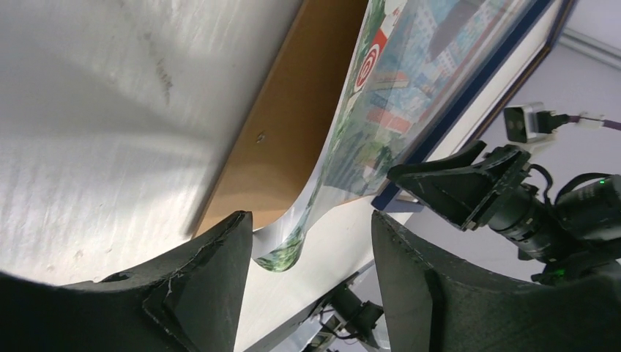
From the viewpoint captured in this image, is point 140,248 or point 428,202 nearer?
point 140,248

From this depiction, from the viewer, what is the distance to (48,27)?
0.077 m

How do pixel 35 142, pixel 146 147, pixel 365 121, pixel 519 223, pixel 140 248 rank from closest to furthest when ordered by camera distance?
pixel 35 142 → pixel 146 147 → pixel 140 248 → pixel 365 121 → pixel 519 223

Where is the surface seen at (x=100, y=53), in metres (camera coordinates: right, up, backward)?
(-0.061, 0.035, -0.089)

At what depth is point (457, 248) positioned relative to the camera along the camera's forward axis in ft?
2.873

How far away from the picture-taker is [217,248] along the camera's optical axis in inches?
3.80

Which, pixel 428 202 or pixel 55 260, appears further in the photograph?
pixel 428 202

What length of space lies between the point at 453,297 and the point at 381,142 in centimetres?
25.5

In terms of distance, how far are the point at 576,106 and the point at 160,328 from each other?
0.973 meters

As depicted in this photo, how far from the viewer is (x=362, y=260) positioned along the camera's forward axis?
78.8cm

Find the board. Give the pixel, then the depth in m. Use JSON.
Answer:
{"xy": [293, 125], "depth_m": 0.178}

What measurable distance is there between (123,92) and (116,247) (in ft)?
0.251

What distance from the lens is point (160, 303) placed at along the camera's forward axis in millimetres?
62

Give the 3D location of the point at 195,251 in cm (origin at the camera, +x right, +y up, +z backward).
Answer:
(-3.5, -2.1, -9.3)

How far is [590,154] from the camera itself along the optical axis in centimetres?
75.0

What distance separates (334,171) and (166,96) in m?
0.162

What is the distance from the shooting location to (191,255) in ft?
0.295

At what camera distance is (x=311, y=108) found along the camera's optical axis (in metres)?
0.181
